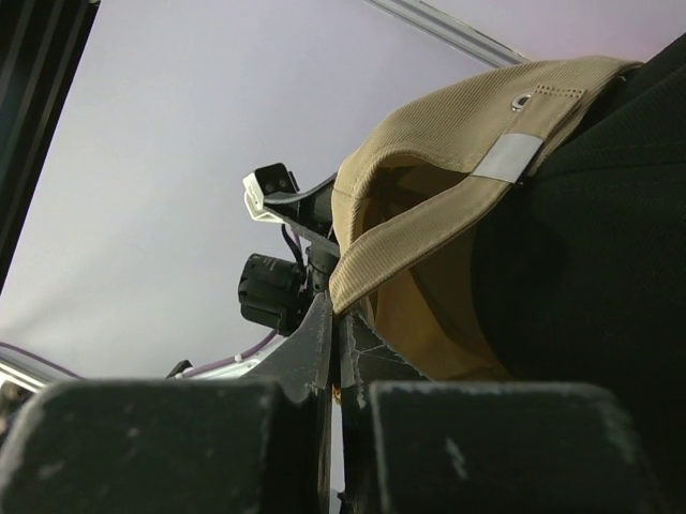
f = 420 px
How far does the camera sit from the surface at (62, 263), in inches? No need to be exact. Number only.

35

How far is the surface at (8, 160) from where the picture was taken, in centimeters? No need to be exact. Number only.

213

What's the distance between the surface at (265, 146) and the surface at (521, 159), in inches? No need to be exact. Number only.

29

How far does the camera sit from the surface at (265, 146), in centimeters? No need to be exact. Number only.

81

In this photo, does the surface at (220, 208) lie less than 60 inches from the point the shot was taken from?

Yep

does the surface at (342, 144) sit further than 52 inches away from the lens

Nope

